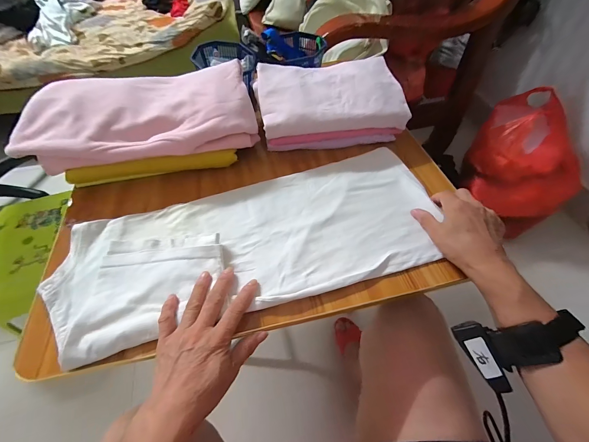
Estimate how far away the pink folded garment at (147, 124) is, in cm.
43.9
